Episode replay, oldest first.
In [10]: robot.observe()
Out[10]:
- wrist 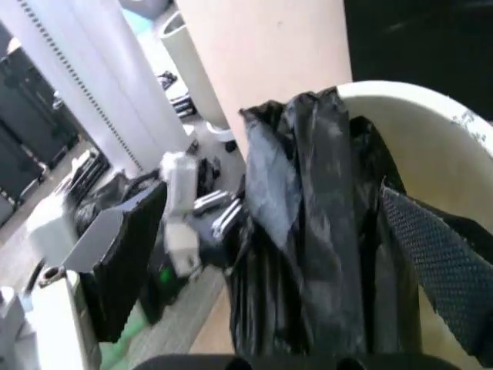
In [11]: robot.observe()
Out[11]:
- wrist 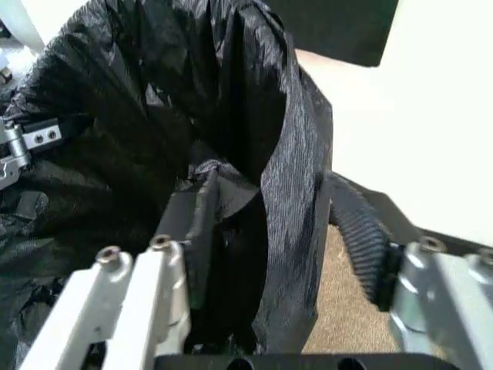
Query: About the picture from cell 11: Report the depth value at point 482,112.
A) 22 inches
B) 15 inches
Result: B
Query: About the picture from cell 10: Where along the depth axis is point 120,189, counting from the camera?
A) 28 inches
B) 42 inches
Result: B
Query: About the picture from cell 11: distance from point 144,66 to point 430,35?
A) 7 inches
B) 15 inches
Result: B
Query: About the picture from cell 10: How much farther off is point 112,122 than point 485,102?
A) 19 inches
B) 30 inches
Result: B
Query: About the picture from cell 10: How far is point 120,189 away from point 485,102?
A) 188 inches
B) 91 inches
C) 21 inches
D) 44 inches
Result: D
